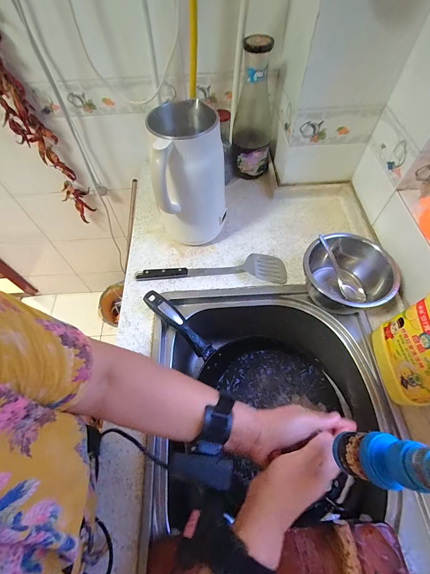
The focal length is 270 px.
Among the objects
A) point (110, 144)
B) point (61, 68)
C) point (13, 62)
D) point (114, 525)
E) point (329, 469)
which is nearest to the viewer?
point (329, 469)

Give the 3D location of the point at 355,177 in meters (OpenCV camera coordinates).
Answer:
(0.363, -0.283, 0.697)

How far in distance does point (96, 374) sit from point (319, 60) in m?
0.648

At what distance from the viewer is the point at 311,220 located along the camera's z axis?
70.7 centimetres

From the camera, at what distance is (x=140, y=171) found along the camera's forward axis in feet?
2.785

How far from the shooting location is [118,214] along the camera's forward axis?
103.3 centimetres

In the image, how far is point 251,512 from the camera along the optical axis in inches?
10.89

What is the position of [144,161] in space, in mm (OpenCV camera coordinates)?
(-225, -399, 858)

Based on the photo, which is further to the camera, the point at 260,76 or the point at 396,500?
the point at 260,76

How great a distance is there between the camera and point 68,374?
0.253 metres

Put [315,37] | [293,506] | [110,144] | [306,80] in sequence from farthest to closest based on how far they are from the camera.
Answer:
1. [110,144]
2. [306,80]
3. [315,37]
4. [293,506]

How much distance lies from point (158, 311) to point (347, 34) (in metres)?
0.613

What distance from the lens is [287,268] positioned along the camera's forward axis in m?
0.645

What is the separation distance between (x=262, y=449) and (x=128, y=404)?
16.9 cm

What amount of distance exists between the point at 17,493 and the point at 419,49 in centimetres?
83.6

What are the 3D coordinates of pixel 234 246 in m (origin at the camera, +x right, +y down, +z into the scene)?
(0.048, -0.102, 0.676)

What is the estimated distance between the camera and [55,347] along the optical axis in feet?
0.811

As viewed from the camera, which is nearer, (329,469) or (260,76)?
(329,469)

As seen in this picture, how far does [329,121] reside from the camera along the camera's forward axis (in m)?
0.604

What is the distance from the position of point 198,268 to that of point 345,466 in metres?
0.467

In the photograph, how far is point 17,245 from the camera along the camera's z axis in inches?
44.96

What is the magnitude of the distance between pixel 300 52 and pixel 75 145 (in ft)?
2.120

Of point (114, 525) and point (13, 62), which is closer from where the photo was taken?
point (114, 525)
